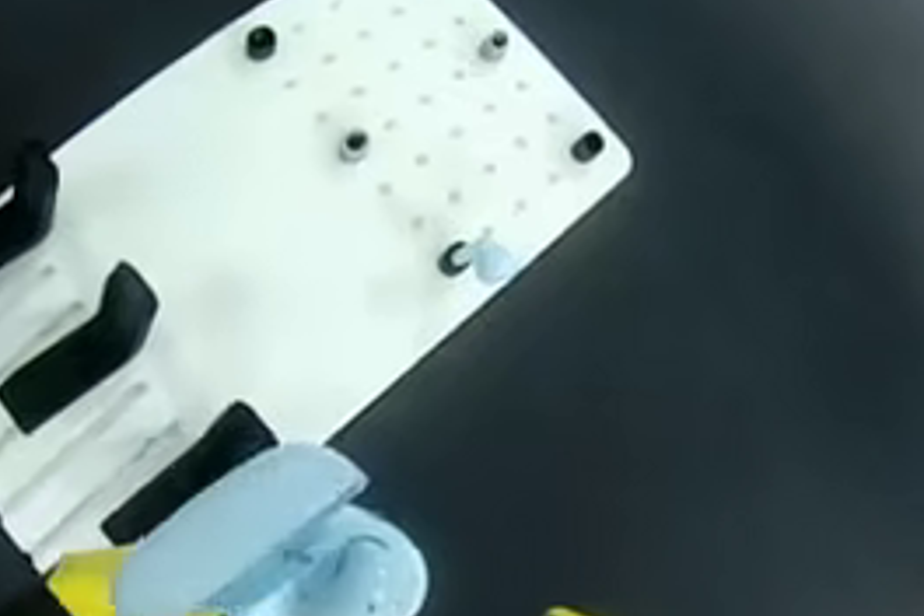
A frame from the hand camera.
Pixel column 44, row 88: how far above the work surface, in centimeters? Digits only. 0.0
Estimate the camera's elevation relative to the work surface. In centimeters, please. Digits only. 27.9
